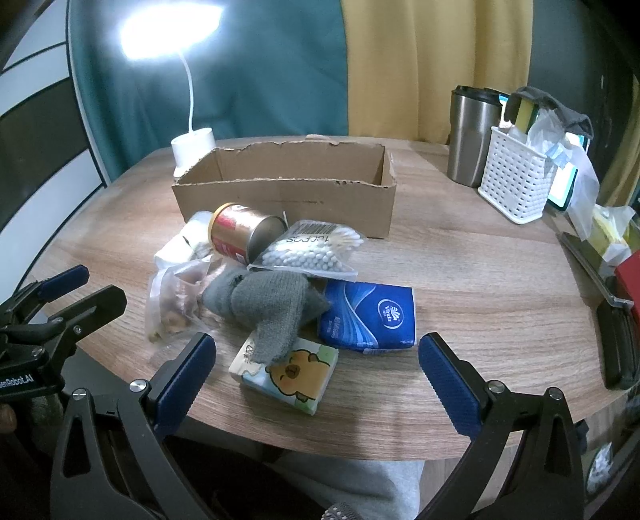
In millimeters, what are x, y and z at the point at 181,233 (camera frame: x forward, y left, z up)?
(247, 155, 33)

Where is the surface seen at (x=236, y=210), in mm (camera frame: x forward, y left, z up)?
(226, 79, 51)

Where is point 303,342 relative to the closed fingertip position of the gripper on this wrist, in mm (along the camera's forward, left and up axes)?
(31, 11, -18)

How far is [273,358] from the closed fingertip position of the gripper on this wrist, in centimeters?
3.3

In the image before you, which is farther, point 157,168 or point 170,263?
point 157,168

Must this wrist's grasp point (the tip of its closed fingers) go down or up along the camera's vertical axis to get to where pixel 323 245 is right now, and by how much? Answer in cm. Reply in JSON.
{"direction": "up", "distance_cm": 5.0}

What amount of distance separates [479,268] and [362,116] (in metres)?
0.428

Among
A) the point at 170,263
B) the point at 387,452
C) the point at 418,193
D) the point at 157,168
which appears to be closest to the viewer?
the point at 387,452

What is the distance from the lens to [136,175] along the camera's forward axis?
0.488 metres

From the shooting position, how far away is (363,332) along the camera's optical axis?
0.555 feet

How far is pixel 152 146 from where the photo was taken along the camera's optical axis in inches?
23.27

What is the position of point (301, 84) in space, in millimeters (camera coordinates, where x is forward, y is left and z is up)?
(440, 37, 393)

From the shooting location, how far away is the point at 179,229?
30.1 centimetres

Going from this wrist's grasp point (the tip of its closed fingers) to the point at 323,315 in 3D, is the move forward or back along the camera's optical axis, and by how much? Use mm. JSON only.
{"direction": "forward", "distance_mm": 52}

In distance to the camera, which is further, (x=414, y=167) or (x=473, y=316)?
(x=414, y=167)

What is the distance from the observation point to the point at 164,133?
563 mm

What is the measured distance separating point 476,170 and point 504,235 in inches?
4.93

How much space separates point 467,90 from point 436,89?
19.6 cm

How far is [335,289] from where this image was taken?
0.197 metres

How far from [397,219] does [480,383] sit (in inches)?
9.54

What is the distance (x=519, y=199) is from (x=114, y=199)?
0.765m

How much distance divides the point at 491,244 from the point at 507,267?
38 millimetres

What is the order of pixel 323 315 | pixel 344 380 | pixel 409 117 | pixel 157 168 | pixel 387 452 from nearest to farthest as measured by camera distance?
pixel 387 452
pixel 344 380
pixel 323 315
pixel 409 117
pixel 157 168

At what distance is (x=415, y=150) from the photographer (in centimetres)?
45.0

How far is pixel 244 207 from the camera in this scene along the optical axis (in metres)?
0.235

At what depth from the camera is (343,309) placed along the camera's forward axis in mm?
183
